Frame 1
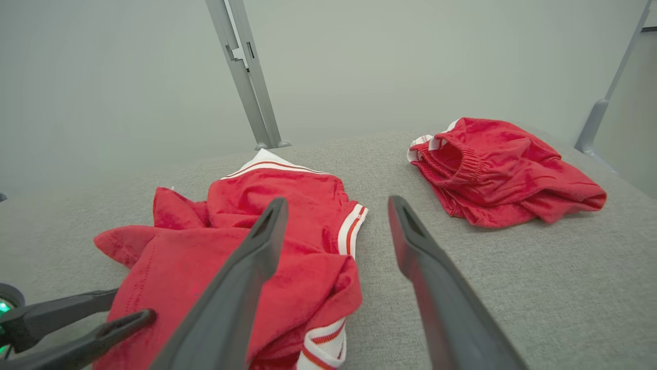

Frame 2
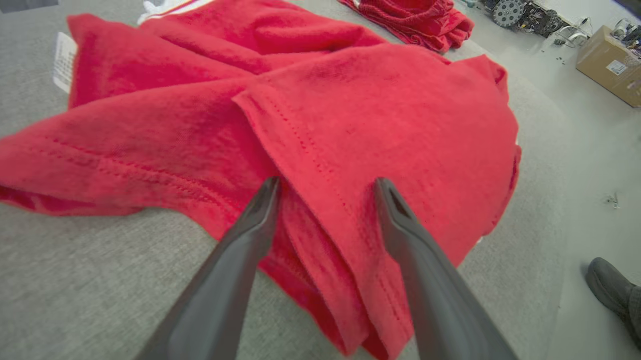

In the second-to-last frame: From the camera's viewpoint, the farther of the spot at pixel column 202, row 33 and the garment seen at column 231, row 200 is the spot at pixel column 202, row 33.
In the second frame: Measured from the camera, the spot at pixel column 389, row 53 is 125 mm away.
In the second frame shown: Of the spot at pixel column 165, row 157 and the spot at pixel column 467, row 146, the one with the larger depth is the spot at pixel column 467, row 146.
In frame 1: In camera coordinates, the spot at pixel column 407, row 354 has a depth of 169 mm.
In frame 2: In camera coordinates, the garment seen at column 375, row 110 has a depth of 116 mm.
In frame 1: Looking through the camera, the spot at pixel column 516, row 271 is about 202 mm away.
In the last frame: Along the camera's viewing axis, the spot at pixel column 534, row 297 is 165 mm out.
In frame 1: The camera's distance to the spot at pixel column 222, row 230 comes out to 190 mm.
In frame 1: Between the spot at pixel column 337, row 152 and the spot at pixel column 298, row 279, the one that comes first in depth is the spot at pixel column 298, row 279.
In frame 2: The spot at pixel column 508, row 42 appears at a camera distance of 1536 mm.
